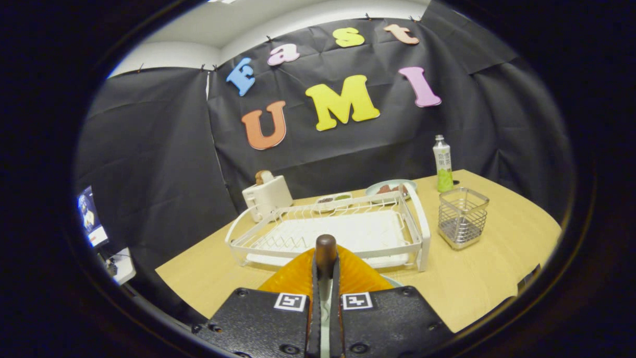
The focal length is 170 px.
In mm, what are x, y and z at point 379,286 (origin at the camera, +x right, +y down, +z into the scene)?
(35, 73, 74)

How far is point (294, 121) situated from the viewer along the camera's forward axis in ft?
2.914

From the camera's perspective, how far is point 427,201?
45.1cm

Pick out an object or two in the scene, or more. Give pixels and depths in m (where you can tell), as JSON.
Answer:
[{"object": "orange plate", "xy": [352, 276]}, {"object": "pale wooden table", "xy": [488, 281]}, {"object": "bottle", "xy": [443, 163], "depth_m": 0.432}, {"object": "wire basket", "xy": [462, 217]}, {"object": "toaster", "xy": [266, 195], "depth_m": 0.605}, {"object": "white dish rack", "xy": [326, 228], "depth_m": 0.443}]

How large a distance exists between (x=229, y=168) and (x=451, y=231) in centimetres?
119.4

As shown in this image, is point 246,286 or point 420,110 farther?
point 420,110

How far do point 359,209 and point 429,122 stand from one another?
660 mm

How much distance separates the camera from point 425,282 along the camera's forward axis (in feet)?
0.540

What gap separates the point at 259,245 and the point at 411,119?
35.69 inches

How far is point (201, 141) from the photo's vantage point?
92.2cm

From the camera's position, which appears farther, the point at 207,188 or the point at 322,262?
the point at 207,188

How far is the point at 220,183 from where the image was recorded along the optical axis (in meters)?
1.025

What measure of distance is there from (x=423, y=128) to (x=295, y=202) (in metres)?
0.798

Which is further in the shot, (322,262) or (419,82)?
(419,82)

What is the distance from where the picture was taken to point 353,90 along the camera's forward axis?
776mm

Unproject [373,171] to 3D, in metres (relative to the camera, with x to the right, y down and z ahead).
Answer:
(0.285, -0.045, 0.833)

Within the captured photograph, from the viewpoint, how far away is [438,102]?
64.2cm

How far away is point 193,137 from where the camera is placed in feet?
2.832
